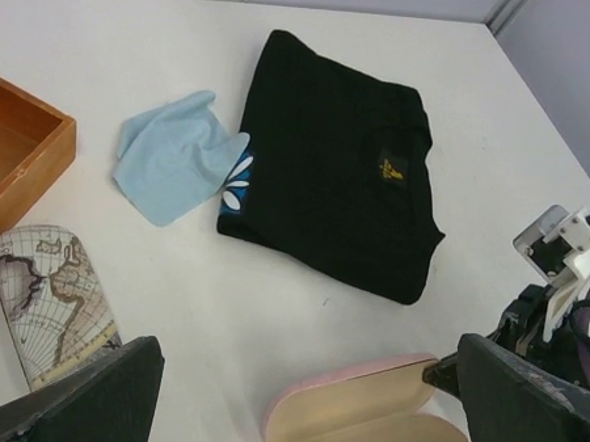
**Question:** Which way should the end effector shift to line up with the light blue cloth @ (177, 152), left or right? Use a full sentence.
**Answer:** To bring the tool in line with the light blue cloth @ (177, 152), nudge it left.

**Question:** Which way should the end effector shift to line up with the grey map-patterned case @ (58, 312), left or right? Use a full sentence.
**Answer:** To bring the tool in line with the grey map-patterned case @ (58, 312), nudge it left.

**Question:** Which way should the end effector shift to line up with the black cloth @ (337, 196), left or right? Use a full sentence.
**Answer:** To bring the tool in line with the black cloth @ (337, 196), nudge it right.

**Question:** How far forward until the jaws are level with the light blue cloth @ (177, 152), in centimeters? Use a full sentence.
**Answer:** The forward distance from the fingertips along the gripper's pointing direction to the light blue cloth @ (177, 152) is 30.6 centimeters.

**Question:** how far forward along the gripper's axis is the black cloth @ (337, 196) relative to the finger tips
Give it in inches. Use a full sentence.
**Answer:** The forward distance from the fingertips along the gripper's pointing direction to the black cloth @ (337, 196) is 11.8 inches.

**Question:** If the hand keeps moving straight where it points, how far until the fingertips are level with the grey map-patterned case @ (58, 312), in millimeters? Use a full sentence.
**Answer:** For the fingertips to be even with the grey map-patterned case @ (58, 312), the arm must advance 114 millimeters.

